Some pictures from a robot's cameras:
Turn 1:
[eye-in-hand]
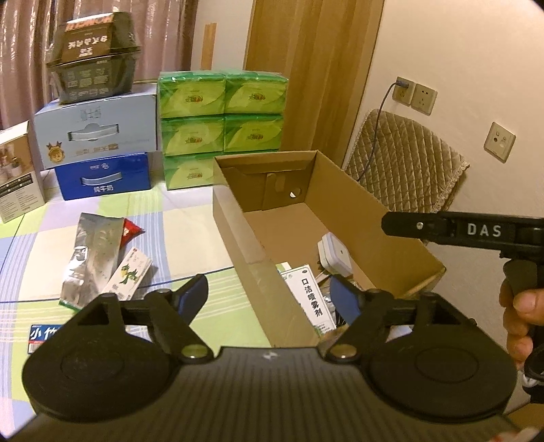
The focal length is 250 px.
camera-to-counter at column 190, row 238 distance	43.9 cm
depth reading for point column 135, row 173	49.4 cm
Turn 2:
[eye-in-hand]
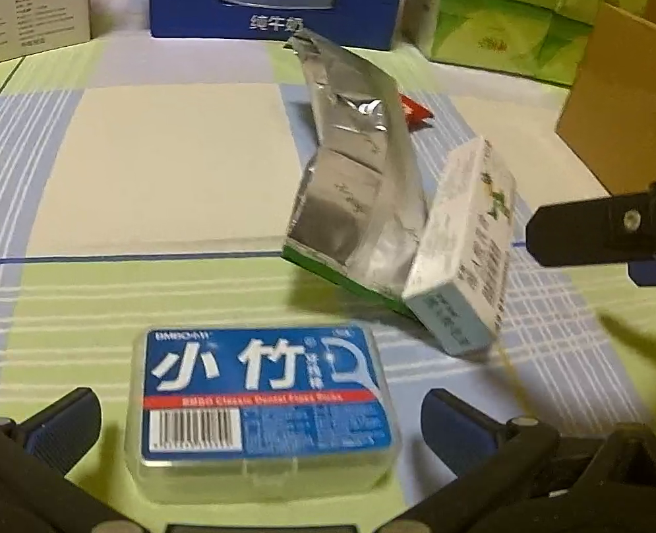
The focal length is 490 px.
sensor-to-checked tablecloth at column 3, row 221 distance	21.3 cm
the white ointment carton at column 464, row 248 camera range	20.1 cm
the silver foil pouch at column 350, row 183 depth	21.2 cm
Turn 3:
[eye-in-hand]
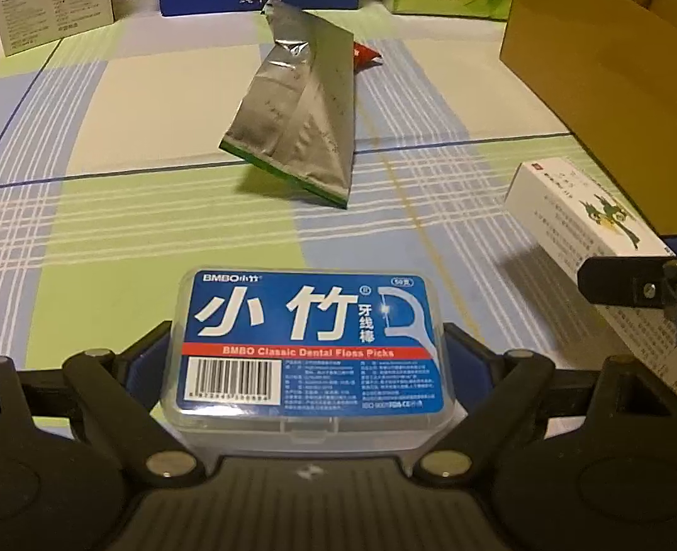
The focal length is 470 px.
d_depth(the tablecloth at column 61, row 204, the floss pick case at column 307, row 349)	12.5 cm
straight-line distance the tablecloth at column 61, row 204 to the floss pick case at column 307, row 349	21.6 cm
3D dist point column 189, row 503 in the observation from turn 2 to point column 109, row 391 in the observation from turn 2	5.5 cm
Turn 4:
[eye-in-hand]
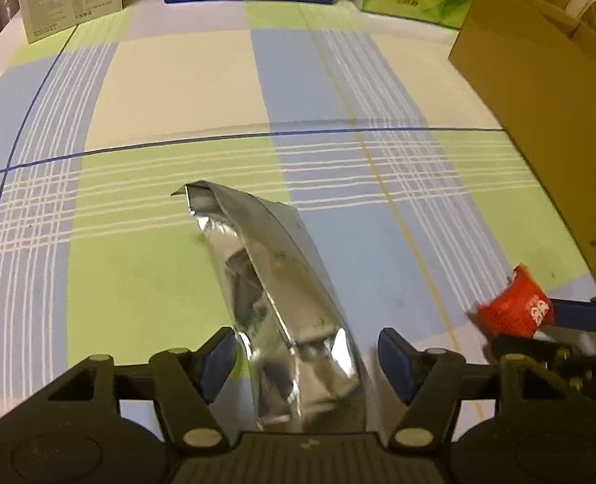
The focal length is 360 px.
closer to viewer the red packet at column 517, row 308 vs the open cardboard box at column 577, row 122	the red packet
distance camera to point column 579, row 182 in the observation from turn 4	24.6 cm
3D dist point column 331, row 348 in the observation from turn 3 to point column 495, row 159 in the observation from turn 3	24.8 cm
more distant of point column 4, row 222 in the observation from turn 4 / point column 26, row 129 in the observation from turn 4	point column 26, row 129 in the observation from turn 4
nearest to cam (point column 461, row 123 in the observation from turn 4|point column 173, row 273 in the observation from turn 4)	point column 173, row 273 in the observation from turn 4
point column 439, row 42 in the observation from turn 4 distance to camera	41.8 cm
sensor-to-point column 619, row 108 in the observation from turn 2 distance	32.2 cm
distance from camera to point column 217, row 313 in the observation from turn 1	33.4 cm
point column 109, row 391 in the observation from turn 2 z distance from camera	16.8 cm
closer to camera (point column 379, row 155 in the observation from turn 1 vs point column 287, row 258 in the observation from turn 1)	point column 287, row 258 in the observation from turn 1
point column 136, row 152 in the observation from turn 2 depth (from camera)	27.0 cm
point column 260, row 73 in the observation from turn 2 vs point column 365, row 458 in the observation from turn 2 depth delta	22.9 cm
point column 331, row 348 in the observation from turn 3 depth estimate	13.2 cm
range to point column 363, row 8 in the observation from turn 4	42.2 cm
